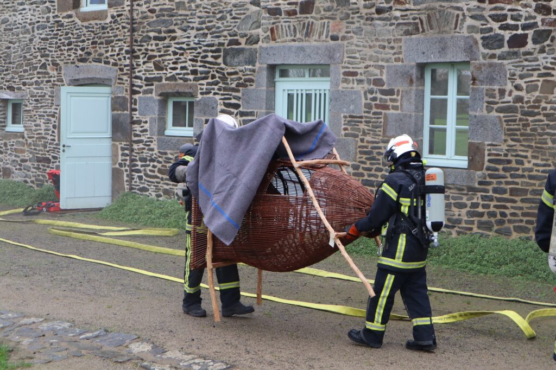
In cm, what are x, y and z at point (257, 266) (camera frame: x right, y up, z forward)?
(-18, -69, 591)

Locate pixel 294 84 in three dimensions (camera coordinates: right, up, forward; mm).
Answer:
(264, 1598, 11141)

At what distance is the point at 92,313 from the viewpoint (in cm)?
638

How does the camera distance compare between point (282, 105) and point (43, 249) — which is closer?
point (43, 249)

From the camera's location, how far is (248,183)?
5504 millimetres

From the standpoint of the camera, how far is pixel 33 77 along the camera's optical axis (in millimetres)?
14984

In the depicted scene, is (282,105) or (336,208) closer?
(336,208)

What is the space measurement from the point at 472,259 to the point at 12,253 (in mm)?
5995

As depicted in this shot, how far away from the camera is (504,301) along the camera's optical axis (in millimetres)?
7215

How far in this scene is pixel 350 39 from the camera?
1025cm

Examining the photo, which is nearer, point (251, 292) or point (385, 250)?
point (385, 250)

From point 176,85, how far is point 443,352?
8.17 m

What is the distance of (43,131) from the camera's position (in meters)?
15.0

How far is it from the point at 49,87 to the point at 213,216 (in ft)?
33.4

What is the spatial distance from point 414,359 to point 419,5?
19.2ft

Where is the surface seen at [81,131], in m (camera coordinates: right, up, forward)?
(-3.75, 1.03, 13.34)

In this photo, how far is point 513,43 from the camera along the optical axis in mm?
8891

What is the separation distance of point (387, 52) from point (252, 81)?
2463 mm

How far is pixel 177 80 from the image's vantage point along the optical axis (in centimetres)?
1234

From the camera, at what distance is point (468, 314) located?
240 inches

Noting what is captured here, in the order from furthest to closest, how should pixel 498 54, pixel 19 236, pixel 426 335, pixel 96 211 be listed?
pixel 96 211
pixel 19 236
pixel 498 54
pixel 426 335

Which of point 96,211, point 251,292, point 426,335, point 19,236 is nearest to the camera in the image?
point 426,335

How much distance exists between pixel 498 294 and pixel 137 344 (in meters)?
4.02
